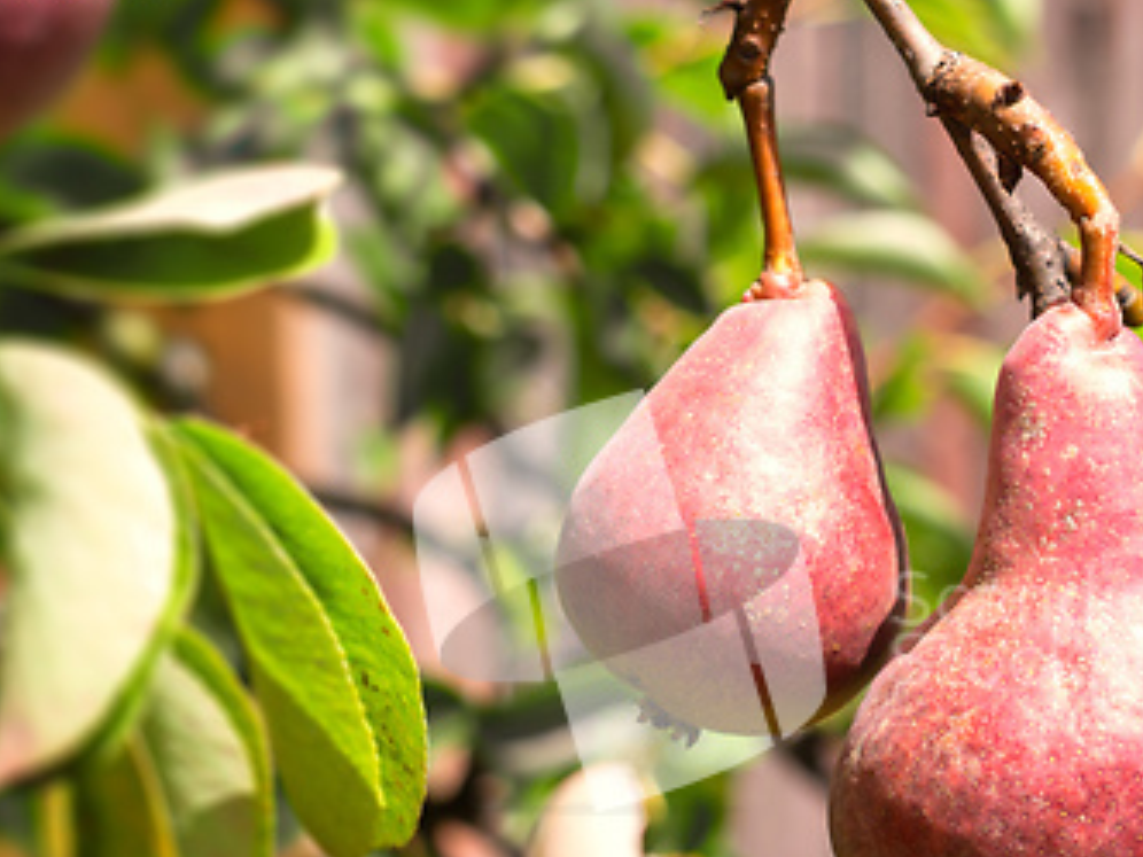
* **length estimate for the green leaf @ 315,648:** 68 millimeters
